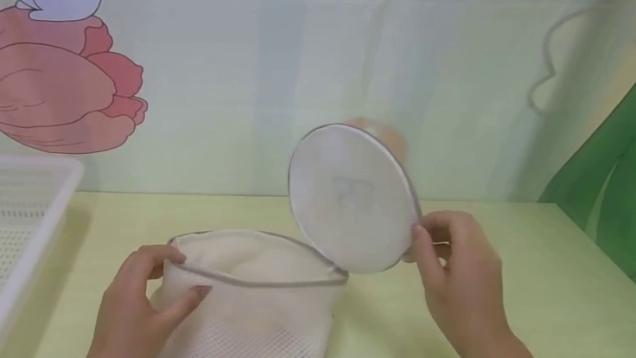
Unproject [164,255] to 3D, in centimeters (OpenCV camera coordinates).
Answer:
(-13.6, 7.5, 38.6)

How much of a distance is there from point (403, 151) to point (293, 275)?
0.308 meters

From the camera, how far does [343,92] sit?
619 millimetres

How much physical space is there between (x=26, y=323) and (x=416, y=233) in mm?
418

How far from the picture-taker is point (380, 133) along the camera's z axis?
2.183 feet

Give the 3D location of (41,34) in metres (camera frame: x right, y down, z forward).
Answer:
(-0.336, -0.194, 0.492)

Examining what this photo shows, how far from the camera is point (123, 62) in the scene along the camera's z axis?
0.532 m

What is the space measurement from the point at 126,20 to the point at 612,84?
2.098 feet

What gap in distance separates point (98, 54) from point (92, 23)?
0.143 ft

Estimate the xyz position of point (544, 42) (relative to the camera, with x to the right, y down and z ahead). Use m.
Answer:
(0.290, -0.196, 0.608)

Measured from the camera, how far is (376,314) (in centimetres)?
54.3

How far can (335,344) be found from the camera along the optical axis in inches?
19.36

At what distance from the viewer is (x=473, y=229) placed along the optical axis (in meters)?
0.385

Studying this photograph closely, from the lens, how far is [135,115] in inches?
22.89

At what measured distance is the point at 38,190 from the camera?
575mm

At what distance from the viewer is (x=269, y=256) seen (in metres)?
0.499
